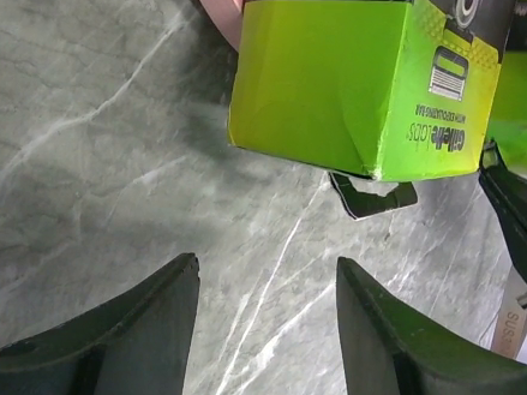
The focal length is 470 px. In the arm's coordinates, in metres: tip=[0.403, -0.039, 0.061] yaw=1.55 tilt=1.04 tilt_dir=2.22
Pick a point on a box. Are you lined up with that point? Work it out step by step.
Box: pixel (378, 18)
Going straight down, the gripper lands at: (163, 231)
Gap right in the picture ≈ 0.008 m
Gap up in the picture ≈ 0.072 m
Picture right, in the arm's axes = (cos(yaw), sin(yaw)) = (cos(1.55), sin(1.55)) = (0.021, 1.000)
Picture up, in the arm's axes = (-sin(yaw), cos(yaw)) = (-1.000, 0.021)
Move = gap right × picture right + gap up × picture up = 0.008 × (0.021, 1.000) + 0.072 × (-1.000, 0.021) = (-0.072, 0.010) m
New position = tip + move = (0.403, -0.039) + (-0.072, 0.010) = (0.331, -0.029) m
Length of the move = √((-0.072)² + 0.010²) = 0.073 m
Lined up (within 0.02 m)? 0.073 ≥ 0.02, so no
